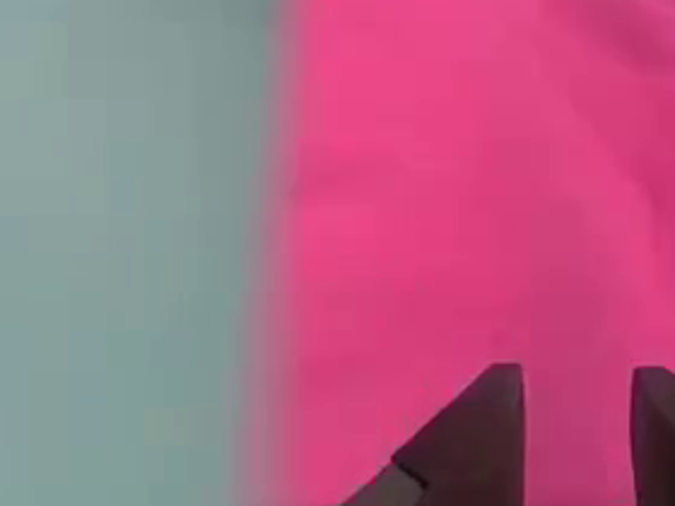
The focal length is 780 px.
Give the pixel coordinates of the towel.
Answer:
(591, 191)
